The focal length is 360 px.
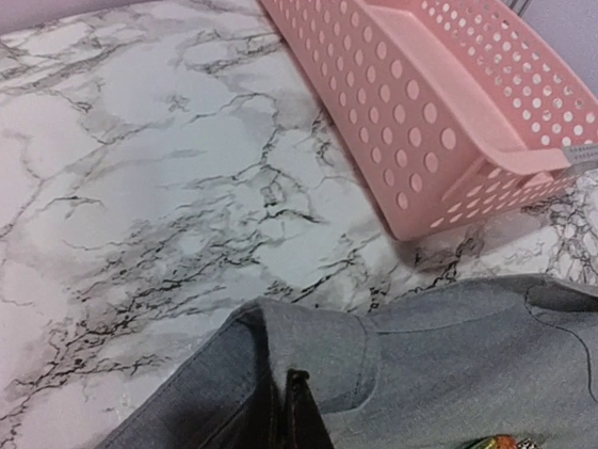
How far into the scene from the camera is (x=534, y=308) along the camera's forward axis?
191mm

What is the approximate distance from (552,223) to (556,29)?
1.544 ft

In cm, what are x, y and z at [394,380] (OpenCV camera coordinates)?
(4.5, 7.2, 15.5)

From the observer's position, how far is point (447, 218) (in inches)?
6.92

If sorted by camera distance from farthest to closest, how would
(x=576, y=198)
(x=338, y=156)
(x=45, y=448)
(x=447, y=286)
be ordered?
(x=576, y=198) > (x=338, y=156) > (x=447, y=286) > (x=45, y=448)

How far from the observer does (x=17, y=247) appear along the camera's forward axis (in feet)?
0.448

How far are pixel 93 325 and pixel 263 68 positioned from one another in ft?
0.654

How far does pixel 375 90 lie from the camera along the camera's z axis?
17.4 centimetres

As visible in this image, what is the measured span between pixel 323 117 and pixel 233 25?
0.402 feet

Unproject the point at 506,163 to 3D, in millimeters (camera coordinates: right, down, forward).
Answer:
(78, -22, 119)

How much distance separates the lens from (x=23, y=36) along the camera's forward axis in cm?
20.7

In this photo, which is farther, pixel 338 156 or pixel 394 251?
pixel 338 156

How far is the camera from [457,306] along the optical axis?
17.9cm

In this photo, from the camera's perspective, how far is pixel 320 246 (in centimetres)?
18.0

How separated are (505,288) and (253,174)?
16.1cm

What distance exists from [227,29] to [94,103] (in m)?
0.129

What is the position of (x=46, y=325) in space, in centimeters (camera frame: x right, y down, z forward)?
(-10.7, 4.5, 12.5)

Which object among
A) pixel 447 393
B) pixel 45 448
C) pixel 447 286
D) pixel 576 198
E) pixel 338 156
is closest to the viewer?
pixel 45 448

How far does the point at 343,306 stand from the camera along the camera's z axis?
0.167 metres

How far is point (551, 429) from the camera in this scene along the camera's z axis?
157mm

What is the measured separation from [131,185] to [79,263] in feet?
0.161

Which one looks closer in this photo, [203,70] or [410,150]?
[410,150]

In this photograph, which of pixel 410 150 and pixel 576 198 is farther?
pixel 576 198
